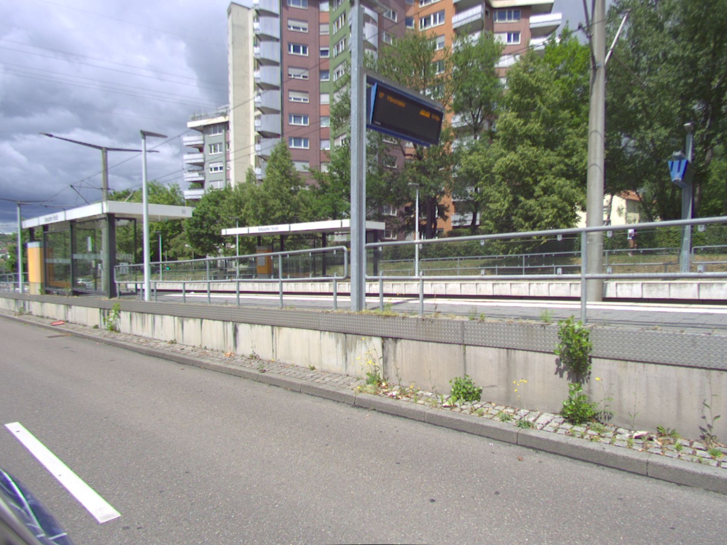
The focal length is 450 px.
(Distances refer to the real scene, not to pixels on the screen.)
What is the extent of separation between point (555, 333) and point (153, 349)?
821 centimetres

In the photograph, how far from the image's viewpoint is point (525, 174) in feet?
72.6

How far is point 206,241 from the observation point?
144 ft

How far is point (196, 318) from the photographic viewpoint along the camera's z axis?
9.07 metres

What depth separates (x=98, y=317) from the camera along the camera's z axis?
1322 centimetres

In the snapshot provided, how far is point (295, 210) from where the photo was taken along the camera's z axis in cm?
4031

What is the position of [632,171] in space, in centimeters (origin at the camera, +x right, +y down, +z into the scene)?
(1605, -586, 2637)

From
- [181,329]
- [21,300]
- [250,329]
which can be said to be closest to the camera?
[250,329]

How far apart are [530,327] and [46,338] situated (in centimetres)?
1334

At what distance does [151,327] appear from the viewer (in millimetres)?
10652

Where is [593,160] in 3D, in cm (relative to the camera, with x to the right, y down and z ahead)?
(462, -219, 893)

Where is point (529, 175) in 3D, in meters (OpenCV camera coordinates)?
(8.30, -4.73, 22.34)

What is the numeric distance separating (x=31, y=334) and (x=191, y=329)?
790 cm

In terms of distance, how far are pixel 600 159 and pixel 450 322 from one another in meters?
6.07

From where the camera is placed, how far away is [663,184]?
25.4 m

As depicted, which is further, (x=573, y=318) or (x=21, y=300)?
(x=21, y=300)

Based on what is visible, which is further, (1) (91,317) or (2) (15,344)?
(1) (91,317)

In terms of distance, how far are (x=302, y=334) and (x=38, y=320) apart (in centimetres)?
1535

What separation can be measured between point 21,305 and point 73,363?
15.2 m

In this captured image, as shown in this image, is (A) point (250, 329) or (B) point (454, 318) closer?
(B) point (454, 318)

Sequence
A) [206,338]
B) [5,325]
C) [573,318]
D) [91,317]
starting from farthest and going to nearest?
[5,325] > [91,317] > [206,338] > [573,318]

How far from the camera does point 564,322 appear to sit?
14.1ft

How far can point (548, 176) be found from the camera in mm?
22404
